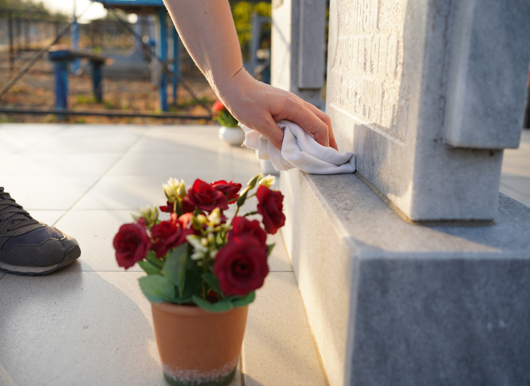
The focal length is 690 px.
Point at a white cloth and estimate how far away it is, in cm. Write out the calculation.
Position in the image: (299, 151)
Edge pixels: (245, 136), (354, 167)
Apparent size = √((354 − 245)² + (167 − 136)²) = 113 px
Physical size ≈ 15.5 cm
Depth = focal length × physical size / apparent size = 690 × 15.5 / 113 = 94.6 cm
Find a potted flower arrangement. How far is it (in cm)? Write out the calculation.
Position in the image: (202, 271)
Edge pixels: (186, 384), (215, 181)
Apparent size = √((215 − 186)² + (384 − 181)²) = 205 px
Physical size ≈ 23.6 cm
Depth = focal length × physical size / apparent size = 690 × 23.6 / 205 = 79.4 cm
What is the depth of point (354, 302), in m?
0.763
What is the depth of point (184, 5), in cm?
84.7
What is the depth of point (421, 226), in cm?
80.5
